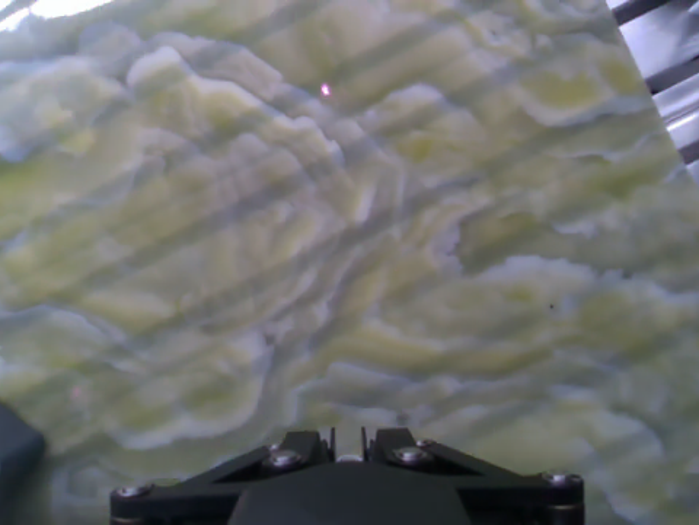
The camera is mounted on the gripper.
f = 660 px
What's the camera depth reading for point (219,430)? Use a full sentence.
In camera coordinates, point (219,430) has a depth of 35 centimetres.
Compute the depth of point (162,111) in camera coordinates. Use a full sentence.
From the lens, point (162,111) is about 35 centimetres away.
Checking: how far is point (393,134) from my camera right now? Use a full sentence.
Point (393,134) appears at a camera distance of 34 centimetres.
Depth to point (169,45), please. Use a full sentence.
Relative to the camera, point (169,45) sits at a depth of 34 centimetres.
